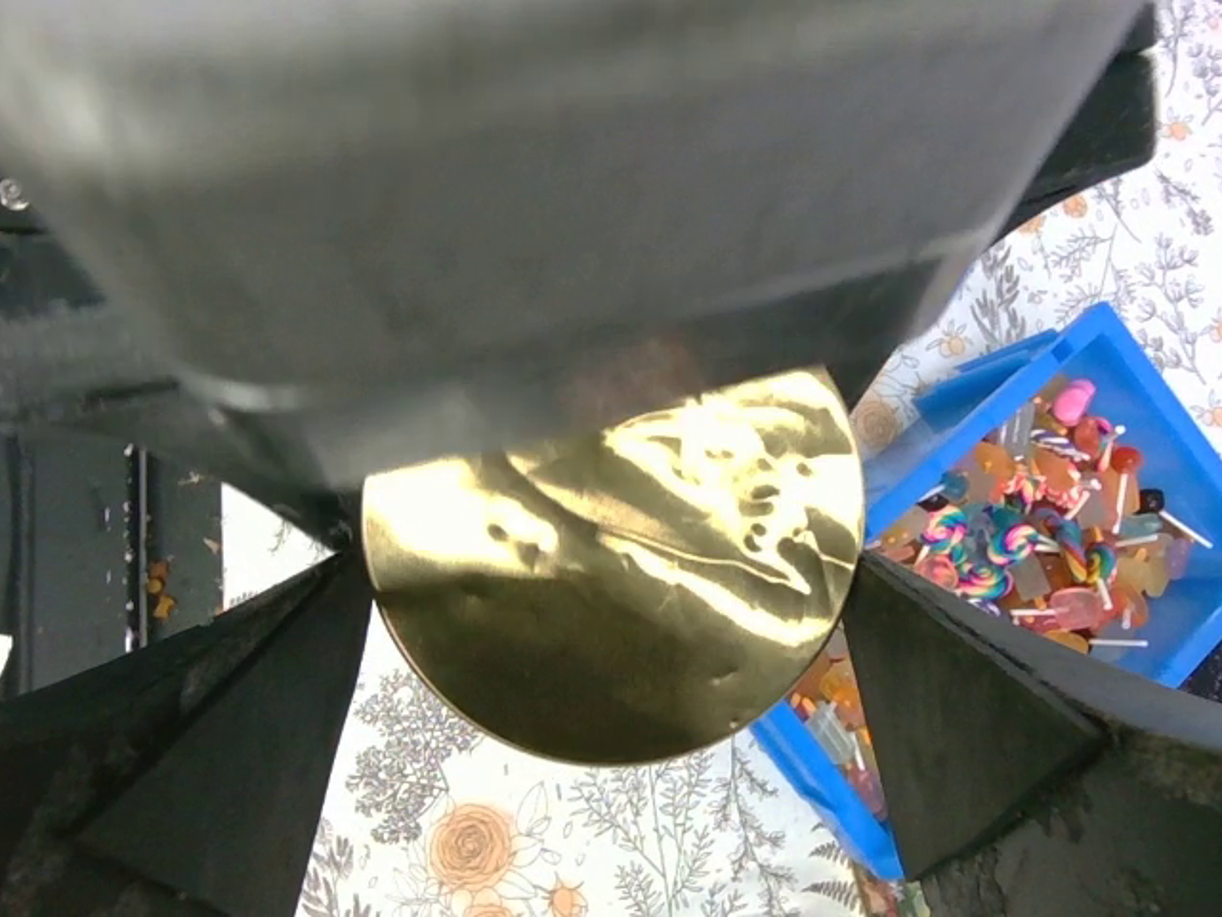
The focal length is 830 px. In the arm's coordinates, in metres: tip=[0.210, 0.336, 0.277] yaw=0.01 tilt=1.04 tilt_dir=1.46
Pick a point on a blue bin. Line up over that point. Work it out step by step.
Blue bin: at (1095, 352)
Spot straight below the gripper: (601, 569)
Offset right in the image: about 0.270 m
Offset up in the image: about 0.108 m
Image right, in the arm's axes = (cos(yaw), sin(yaw)) = (cos(0.01), sin(0.01)) = (1.000, 0.010)
Image up, in the arm's axes = (-sin(yaw), cos(yaw)) = (-0.010, 1.000)
Move = offset right * image right + offset up * image up = 0.270 * (1.000, 0.010) + 0.108 * (-0.010, 1.000) = (0.269, 0.111) m
New position = tip + move = (0.210, 0.336) + (0.269, 0.111) = (0.479, 0.447) m
Length of the move = sqrt(0.269^2 + 0.111^2) = 0.291 m
Lined up already (within 0.02 m)? 0.291 >= 0.02, so no
